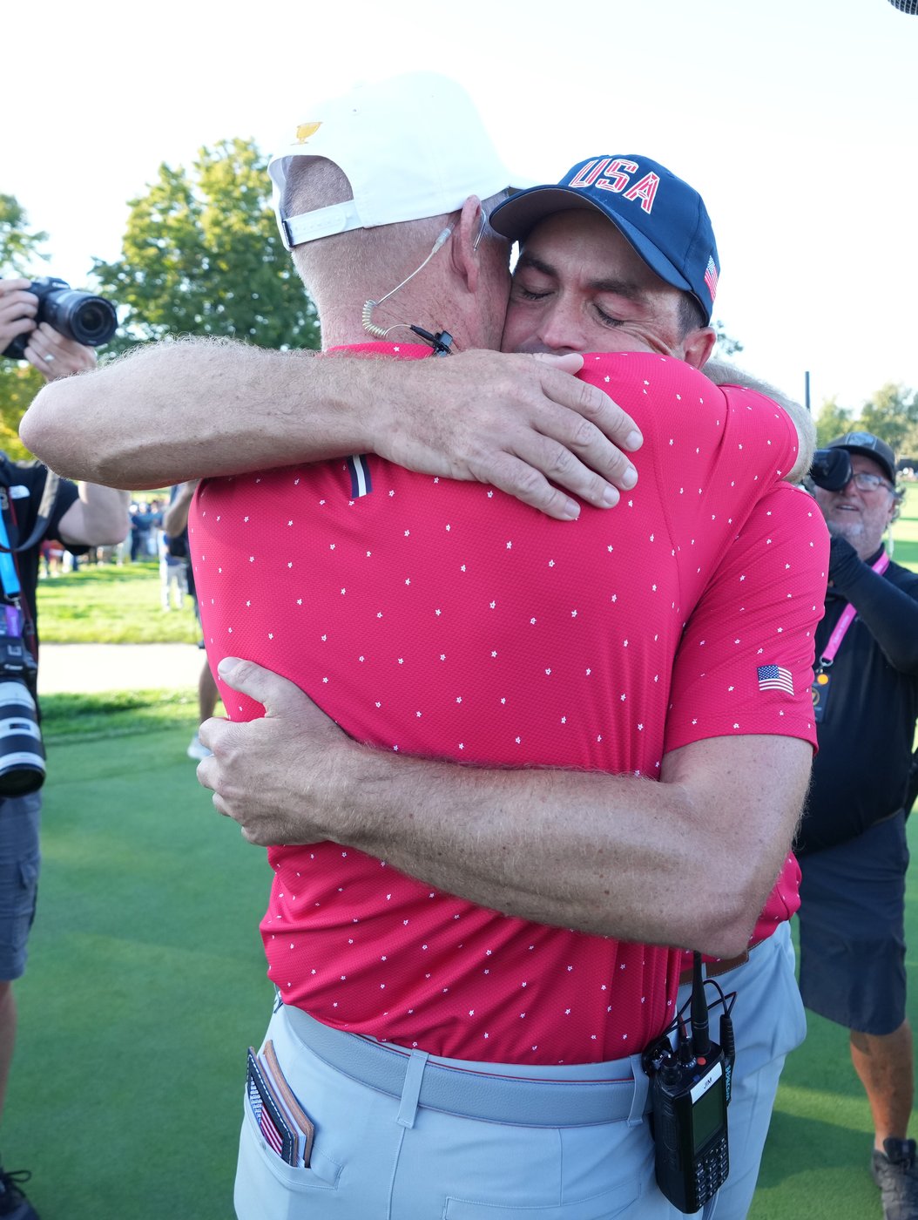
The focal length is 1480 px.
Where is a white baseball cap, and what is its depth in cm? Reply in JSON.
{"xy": [393, 155], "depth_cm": 131.0}
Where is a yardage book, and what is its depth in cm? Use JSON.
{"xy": [278, 1109], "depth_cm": 132.5}
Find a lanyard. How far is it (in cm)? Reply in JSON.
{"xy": [847, 621], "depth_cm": 252.2}
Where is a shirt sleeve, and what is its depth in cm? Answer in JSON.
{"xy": [756, 630], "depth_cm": 125.7}
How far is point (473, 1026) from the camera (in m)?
1.239
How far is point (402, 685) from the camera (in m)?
1.210
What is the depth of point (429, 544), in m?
1.183
